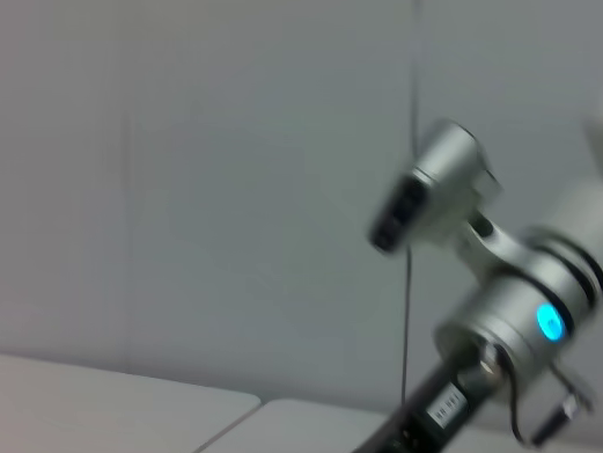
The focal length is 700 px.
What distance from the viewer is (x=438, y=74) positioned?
734mm

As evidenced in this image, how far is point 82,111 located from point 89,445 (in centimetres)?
40.8

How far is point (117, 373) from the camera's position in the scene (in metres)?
0.883

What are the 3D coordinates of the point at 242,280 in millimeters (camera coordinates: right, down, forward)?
(-70, 65, 834)

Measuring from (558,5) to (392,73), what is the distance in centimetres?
16.6

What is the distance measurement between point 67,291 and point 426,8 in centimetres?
55.6

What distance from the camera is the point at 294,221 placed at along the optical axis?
2.638 feet

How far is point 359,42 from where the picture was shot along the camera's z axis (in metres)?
0.753

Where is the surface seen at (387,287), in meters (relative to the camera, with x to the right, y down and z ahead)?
(0.095, 0.068, 0.783)

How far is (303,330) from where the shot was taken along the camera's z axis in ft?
2.688

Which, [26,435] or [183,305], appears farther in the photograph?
[183,305]

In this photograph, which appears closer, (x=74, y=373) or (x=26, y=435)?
(x=26, y=435)

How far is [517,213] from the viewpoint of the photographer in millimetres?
729

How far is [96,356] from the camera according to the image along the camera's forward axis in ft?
2.982

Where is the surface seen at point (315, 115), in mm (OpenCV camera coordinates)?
(15, -122, 779)

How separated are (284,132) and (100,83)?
240 millimetres

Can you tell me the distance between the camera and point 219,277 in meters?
0.842

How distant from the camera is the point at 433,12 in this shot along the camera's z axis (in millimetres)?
727

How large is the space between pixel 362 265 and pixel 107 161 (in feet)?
1.117

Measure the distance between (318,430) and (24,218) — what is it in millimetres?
473
